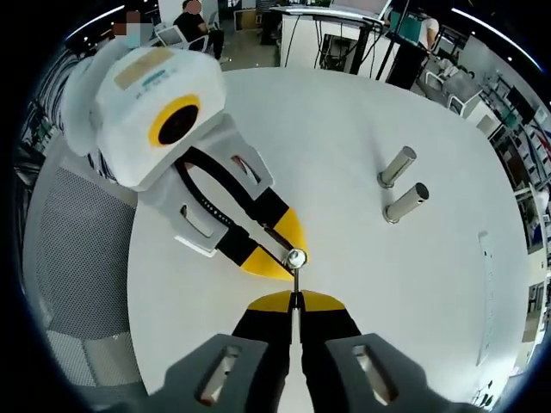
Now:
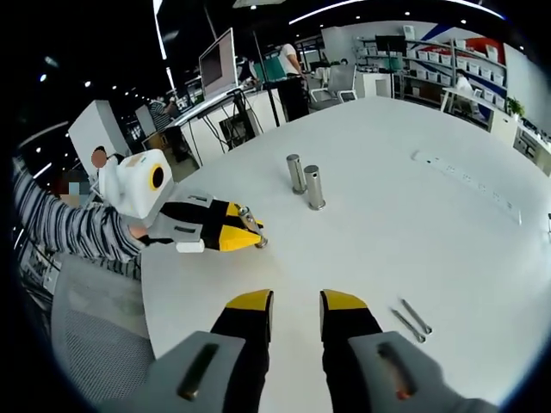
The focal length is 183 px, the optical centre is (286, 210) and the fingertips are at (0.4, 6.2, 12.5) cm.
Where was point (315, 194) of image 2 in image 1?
[402, 209]
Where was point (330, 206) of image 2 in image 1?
[400, 227]
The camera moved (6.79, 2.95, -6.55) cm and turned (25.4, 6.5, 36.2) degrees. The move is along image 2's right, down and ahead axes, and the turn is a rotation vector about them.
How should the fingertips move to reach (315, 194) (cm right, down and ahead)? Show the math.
Same point in image 1: (402, 209)
Lens distortion: too large to triangulate
Depth: about 24.9 cm
Right of the camera = (x - centre x) * depth / focal length = (315 - 286) * 24.9 / 183 = 3.9 cm
Down from the camera = (y - centre y) * depth / focal length = (194 - 210) * 24.9 / 183 = -2.2 cm
From the fingertips = (right, down, depth) - fingertips = (3.9, -2.2, 24.9) - (0.4, 6.2, 12.5) = (3.5, -8.4, 12.4) cm
Between the fingers? no
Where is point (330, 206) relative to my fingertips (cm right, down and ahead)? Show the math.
Same point in image 1: (400, 227)
Lens distortion: too large to triangulate
Depth: about 26.7 cm
Right of the camera = (x - centre x) * depth / focal length = (330 - 286) * 26.7 / 183 = 6.4 cm
Down from the camera = (y - centre y) * depth / focal length = (206 - 210) * 26.7 / 183 = -0.6 cm
From the fingertips = (right, down, depth) - fingertips = (6.4, -0.6, 26.7) - (0.4, 6.2, 12.5) = (6.0, -6.8, 14.2) cm
Between the fingers? no
